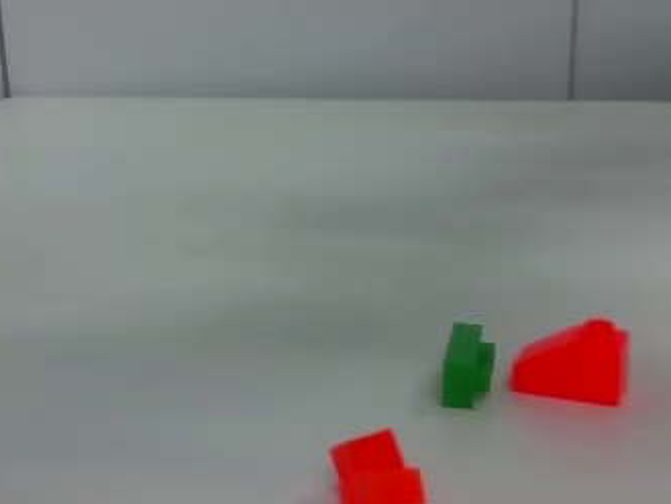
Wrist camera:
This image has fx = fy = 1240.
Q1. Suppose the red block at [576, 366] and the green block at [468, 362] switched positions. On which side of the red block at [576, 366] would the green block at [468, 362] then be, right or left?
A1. Right

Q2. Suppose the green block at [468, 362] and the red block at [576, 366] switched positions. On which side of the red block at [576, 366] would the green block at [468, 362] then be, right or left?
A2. Right

